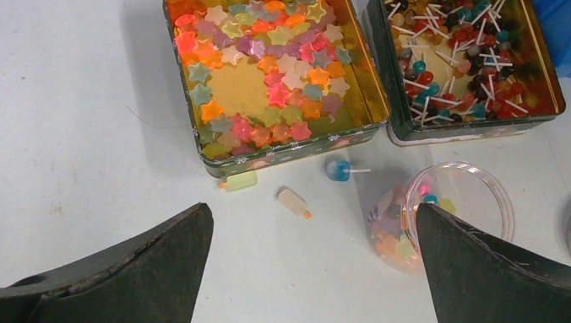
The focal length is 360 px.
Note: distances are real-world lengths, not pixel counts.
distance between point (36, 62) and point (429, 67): 392 mm.
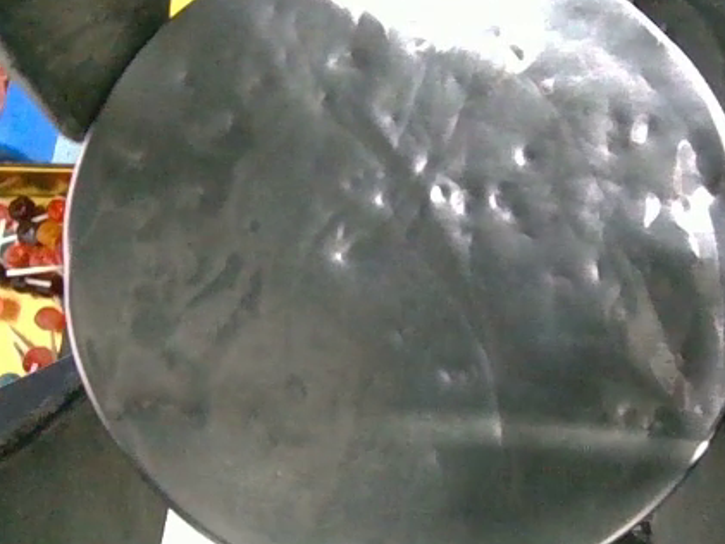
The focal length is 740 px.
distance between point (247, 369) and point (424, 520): 25 mm.
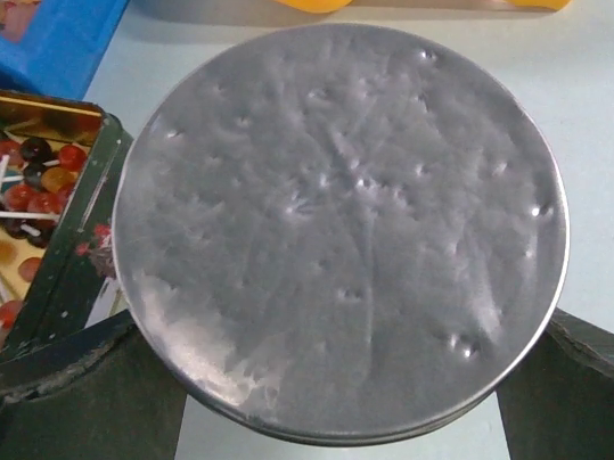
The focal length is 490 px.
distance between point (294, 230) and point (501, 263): 37 mm.
